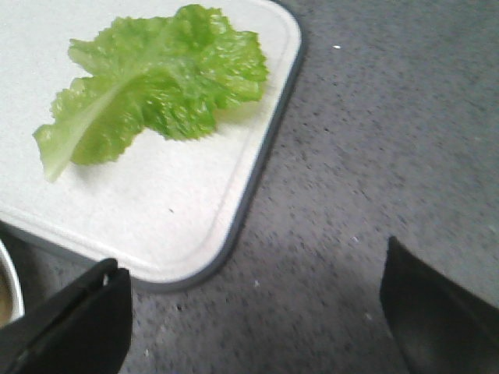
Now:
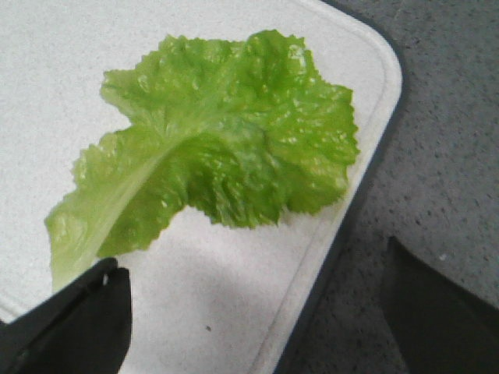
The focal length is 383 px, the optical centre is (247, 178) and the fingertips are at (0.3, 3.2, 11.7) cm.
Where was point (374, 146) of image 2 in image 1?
[285, 78]
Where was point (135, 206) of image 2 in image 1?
[103, 127]
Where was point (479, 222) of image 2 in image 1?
[372, 124]
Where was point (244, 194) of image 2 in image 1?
[188, 115]
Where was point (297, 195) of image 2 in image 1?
[226, 107]
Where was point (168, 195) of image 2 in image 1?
[128, 120]
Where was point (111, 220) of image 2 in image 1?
[84, 124]
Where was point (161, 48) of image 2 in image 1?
[112, 26]
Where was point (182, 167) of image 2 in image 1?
[136, 98]
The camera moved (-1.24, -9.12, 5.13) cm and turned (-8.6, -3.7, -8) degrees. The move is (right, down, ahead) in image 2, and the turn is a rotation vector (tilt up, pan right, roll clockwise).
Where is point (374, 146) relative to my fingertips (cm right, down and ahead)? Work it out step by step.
Same point in image 1: (285, 78)
Lens distortion: small
Without the rotation = (285, 78) rotated by (8.6, 3.7, 8) degrees = (331, 21)
Shift in y = 21 - 146 = -125 px
Pixels from centre = 21 - 178 = -157 px
Depth = (focal length * move down - pixels from centre * move ahead) / shift = (383 * (-9.12) - (-157) * 5.13) / (-125) = (-3492.96 - (-805.41)) / (-125) = -2687.55 / (-125) = 21.5 cm
Right of the camera = (x - centre x) * depth / focal length = (374 - 247) * 21.5 / 383 = 7.1 cm
Down from the camera = (y - centre y) * depth / focal length = (146 - 178) * 21.5 / 383 = -1.8 cm
Offset = (right, down, depth) - fingertips = (7.1, -1.8, 21.5) - (0.3, 3.2, 11.7) = (6.8, -5.0, 9.8) cm
If I closed now, would that point be between the fingertips? no
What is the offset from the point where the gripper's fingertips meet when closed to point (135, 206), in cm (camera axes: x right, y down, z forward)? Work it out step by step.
Same point in image 1: (103, 127)
Lens distortion: small
Without the rotation = (103, 127) rotated by (8.6, 3.7, 8) degrees = (139, 50)
Shift in y = 50 - 206 = -156 px
Pixels from centre = 50 - 178 = -128 px
Depth = (focal length * move down - pixels from centre * move ahead) / shift = (383 * (-9.12) - (-128) * 5.13) / (-156) = (-3492.96 - (-656.64)) / (-156) = -2836.32 / (-156) = 18.2 cm
Right of the camera = (x - centre x) * depth / focal length = (135 - 247) * 18.2 / 383 = -5.3 cm
Down from the camera = (y - centre y) * depth / focal length = (206 - 178) * 18.2 / 383 = 1.3 cm
Offset = (right, down, depth) - fingertips = (-5.3, 1.3, 18.2) - (0.3, 3.2, 11.7) = (-5.6, -1.9, 6.5) cm
If I closed now, would that point be between the fingertips? no
